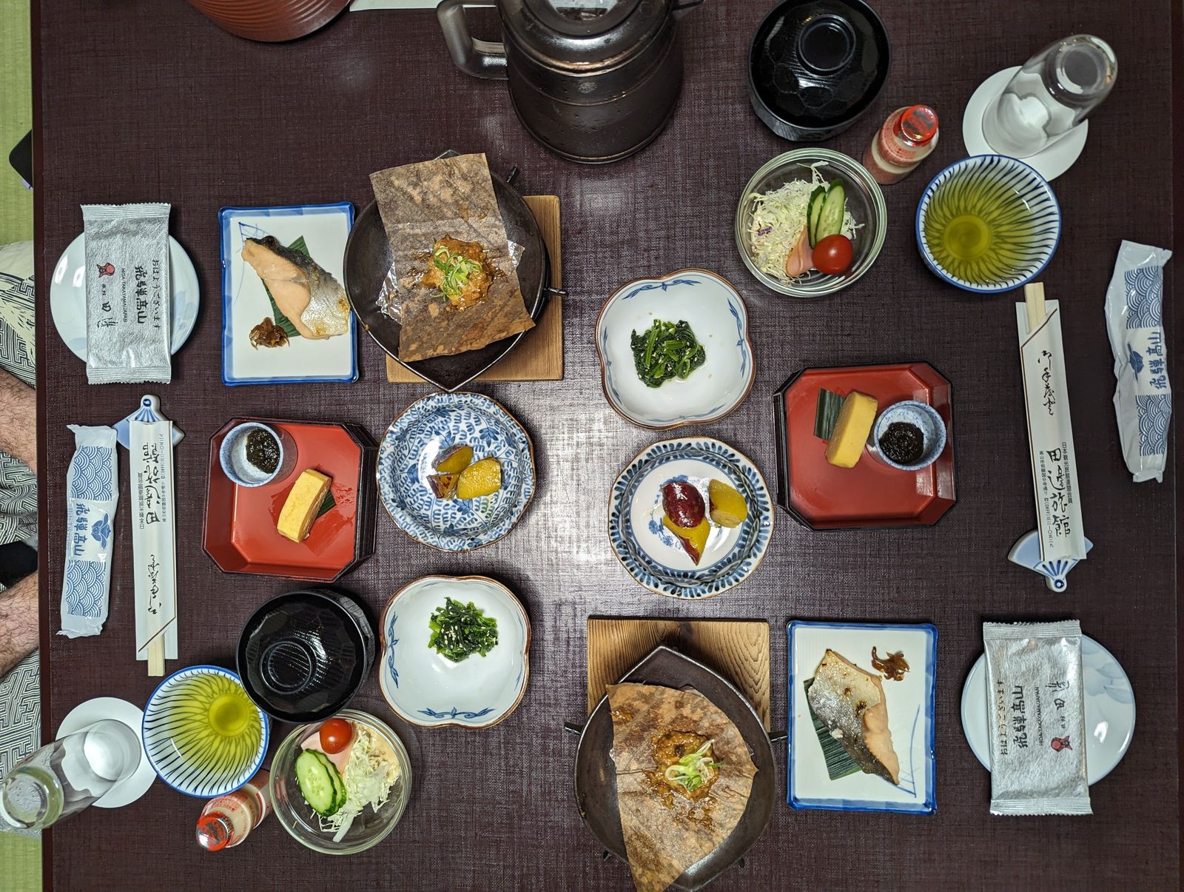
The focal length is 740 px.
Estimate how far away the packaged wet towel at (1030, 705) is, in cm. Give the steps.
Edges: (1033, 621), (1041, 814)
Physical span ≈ 15.6 cm
Apparent span = √((1041 - 1033)² + (814 - 621)²) = 193 px
Distance from the camera = focal length × physical span / apparent span = 740 × 15.6 / 193 = 59.8 cm
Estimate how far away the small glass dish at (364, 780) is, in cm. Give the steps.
Edges: (345, 709), (345, 854)
Physical span ≈ 12.1 cm
Apparent span = 854 - 709 = 145 px
Distance from the camera = focal length × physical span / apparent span = 740 × 12.1 / 145 = 61.8 cm
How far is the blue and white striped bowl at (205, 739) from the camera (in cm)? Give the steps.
Edges: (205, 665), (206, 798)
Physical span ≈ 11.3 cm
Apparent span = √((206 - 205)² + (798 - 665)²) = 133 px
Distance from the camera = focal length × physical span / apparent span = 740 × 11.3 / 133 = 62.9 cm
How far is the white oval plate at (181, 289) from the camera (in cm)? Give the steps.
Edges: (50, 297), (199, 297)
Physical span ≈ 13.1 cm
Apparent span = 199 - 50 = 149 px
Distance from the camera = focal length × physical span / apparent span = 740 × 13.1 / 149 = 65.1 cm
